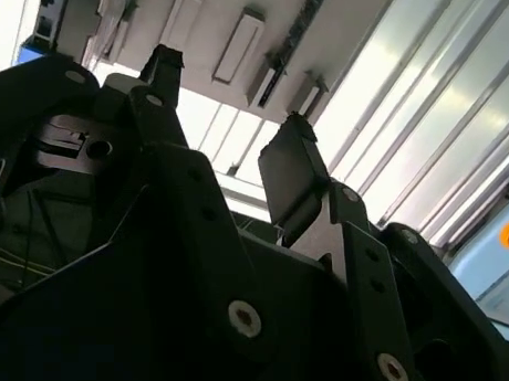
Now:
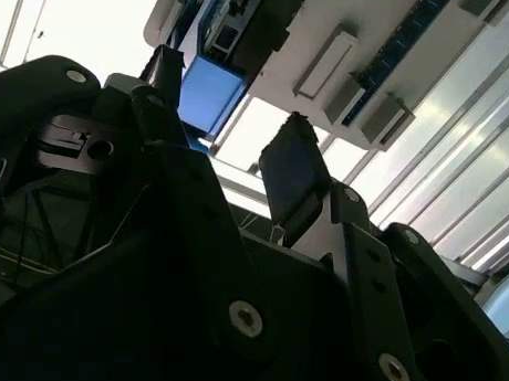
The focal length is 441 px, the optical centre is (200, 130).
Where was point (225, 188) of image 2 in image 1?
hidden
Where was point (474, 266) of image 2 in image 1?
[432, 239]
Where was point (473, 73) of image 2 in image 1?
[391, 45]
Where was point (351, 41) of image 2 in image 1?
[256, 23]
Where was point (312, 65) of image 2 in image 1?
[224, 51]
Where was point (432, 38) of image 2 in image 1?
[339, 13]
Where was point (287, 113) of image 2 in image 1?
[213, 99]
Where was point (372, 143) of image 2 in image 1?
hidden
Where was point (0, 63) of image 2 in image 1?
out of view
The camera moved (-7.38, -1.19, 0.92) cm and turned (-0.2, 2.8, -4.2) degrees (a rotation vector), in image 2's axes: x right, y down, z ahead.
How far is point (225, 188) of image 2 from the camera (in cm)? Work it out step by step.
In image 1: hidden, so can't triangulate
Estimated depth ≈ 38.4 cm
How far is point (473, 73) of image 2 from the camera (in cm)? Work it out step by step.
In image 1: (391, 45)
Lens distortion: small
Corrected for the turn = (391, 45) rotated by (0.2, -2.8, 4.2) degrees = (372, 58)
Disparity in x = 372 - 473 = -101 px
Pixels from centre = 372 - 200 = 172 px
Depth = (focal length * move right - pixels from centre * move ahead) / disparity = (441 * (-7.38) - 172 * 0.92) / (-101) = (-3254.58 - 158.24) / (-101) = -3412.82 / (-101) = 33.8 cm
